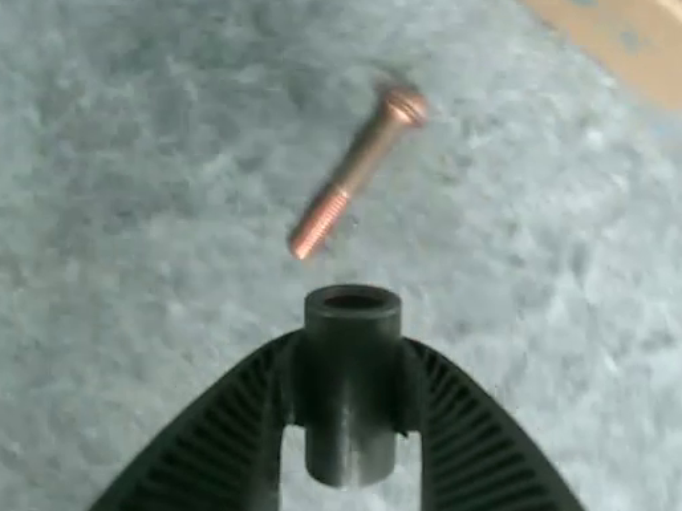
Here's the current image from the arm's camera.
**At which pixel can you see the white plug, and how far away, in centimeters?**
No white plug in view, so I can't say.

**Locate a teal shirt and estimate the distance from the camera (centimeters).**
There isn't a teal shirt in this view.

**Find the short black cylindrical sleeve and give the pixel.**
[352, 319]

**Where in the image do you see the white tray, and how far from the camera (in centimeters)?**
I don't see the white tray anywhere in the frame.

